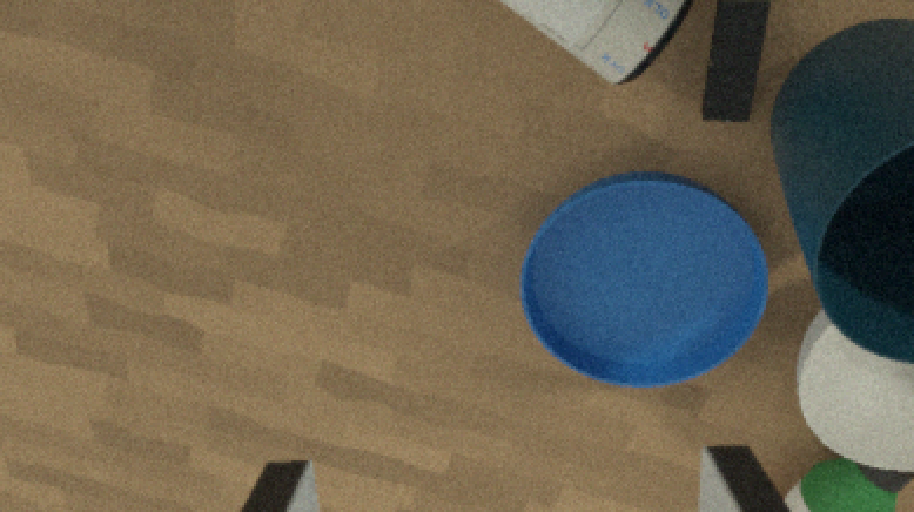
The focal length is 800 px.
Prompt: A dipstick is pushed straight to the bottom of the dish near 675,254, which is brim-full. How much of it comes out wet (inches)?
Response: 0.6 inches

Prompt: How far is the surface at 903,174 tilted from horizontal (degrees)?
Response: 1 degree

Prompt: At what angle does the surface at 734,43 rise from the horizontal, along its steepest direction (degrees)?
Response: 0 degrees

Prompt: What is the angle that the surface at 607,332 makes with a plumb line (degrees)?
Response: 90 degrees

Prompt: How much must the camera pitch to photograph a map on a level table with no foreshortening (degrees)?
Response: 32 degrees

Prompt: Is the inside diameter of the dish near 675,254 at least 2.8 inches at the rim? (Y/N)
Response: Y

